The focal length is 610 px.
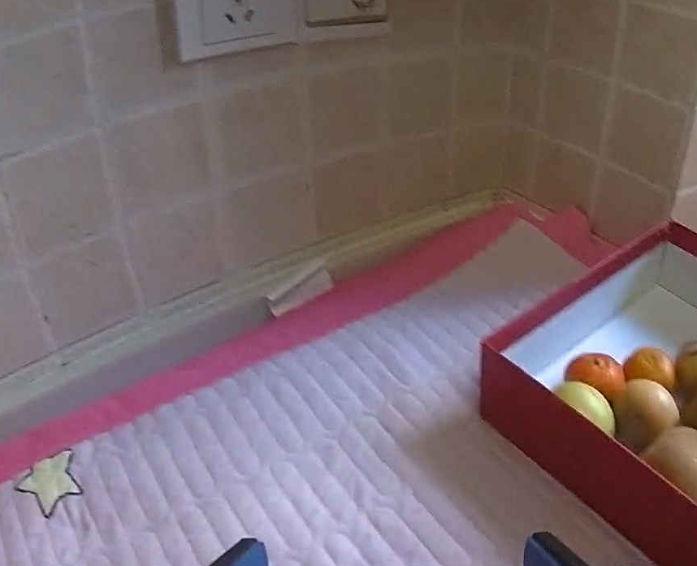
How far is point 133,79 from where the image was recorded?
0.35 m

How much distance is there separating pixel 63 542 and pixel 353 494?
0.17 m

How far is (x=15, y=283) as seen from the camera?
362 millimetres

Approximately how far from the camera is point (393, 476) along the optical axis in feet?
1.10

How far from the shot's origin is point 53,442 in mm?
356

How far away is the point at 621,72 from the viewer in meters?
0.43

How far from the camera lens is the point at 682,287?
17.12 inches

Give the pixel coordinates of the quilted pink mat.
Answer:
(247,451)

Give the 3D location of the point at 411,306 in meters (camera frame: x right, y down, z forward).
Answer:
(0.049, 0.018, 0.467)

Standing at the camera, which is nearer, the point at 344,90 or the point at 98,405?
the point at 98,405

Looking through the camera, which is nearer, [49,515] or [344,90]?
[49,515]

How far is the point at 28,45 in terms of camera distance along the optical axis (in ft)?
1.00

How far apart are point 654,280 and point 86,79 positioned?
0.44 m

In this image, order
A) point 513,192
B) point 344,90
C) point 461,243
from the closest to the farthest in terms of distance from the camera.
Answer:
point 344,90, point 461,243, point 513,192

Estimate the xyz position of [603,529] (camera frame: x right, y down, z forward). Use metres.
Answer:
(0.143, 0.134, 0.295)

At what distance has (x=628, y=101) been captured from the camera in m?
0.44

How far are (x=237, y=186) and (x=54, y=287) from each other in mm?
148

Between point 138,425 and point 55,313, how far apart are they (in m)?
0.10
